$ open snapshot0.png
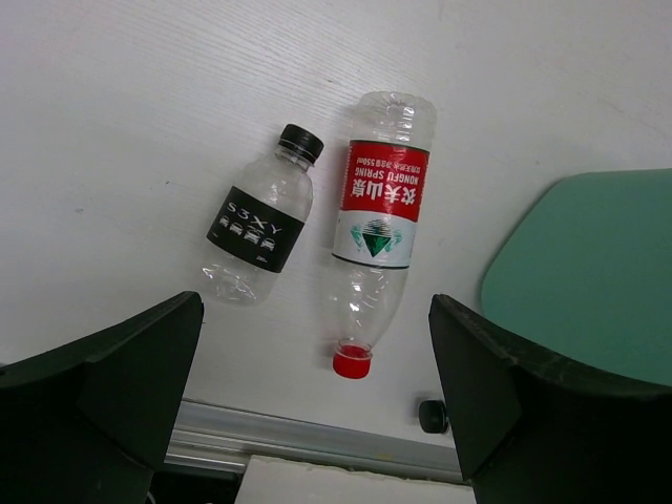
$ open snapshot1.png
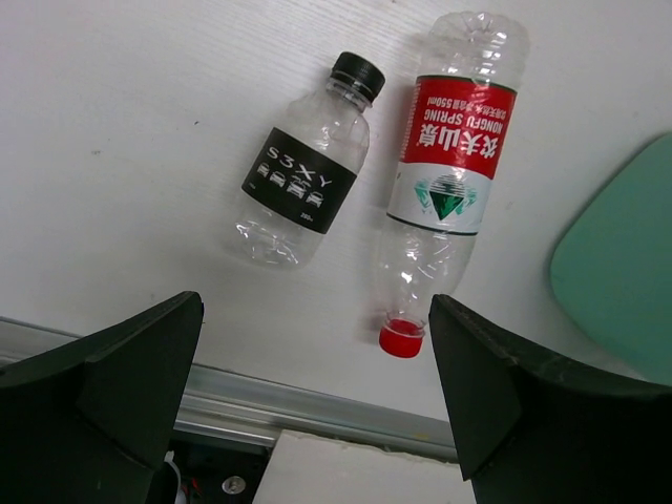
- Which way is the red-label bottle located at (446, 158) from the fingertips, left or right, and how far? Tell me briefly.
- Around 7.5 cm to the right.
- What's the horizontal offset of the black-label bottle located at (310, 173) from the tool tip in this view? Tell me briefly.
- Around 0.5 cm to the left.
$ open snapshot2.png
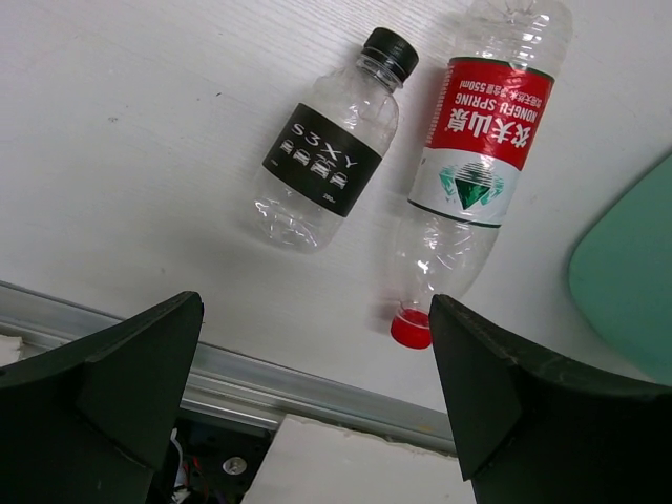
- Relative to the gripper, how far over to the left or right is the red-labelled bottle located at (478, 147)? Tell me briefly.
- Probably 9.1 cm to the right.
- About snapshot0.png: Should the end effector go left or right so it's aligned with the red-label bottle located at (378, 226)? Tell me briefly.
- Right.
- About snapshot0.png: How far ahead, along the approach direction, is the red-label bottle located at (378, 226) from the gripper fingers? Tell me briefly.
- 12.7 cm from the fingertips.
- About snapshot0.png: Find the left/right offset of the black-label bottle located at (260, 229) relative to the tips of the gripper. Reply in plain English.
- 4.1 cm to the left to line up with the black-label bottle located at (260, 229).
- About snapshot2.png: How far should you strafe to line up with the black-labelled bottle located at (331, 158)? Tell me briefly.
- Estimate: 0.6 cm to the right.
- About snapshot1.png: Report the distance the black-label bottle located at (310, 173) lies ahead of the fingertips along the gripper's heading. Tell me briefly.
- 10.1 cm or so.
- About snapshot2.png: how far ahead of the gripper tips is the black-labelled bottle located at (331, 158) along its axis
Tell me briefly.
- About 10.2 cm, forward only.
